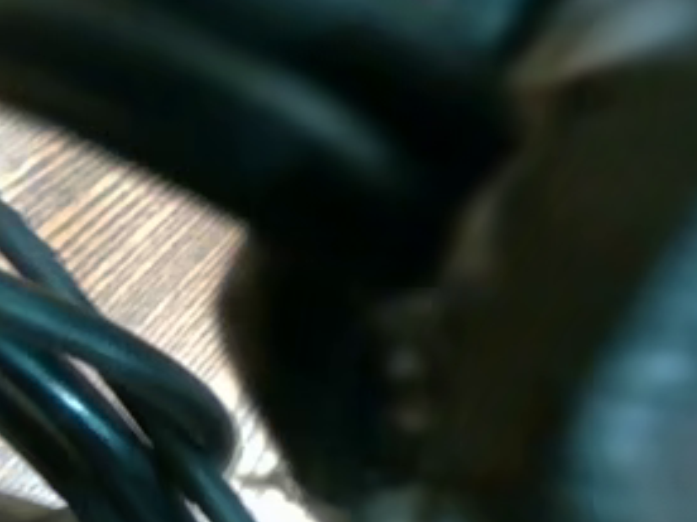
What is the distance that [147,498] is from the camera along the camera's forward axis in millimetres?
81

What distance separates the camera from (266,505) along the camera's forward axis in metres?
0.279

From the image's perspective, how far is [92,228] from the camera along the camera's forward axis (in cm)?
25.9

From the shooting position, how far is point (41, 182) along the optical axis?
0.252m

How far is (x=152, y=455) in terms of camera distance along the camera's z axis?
0.081 metres

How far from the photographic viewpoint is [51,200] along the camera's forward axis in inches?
9.97

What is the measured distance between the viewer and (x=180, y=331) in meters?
0.272

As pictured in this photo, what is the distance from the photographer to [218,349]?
0.849 feet
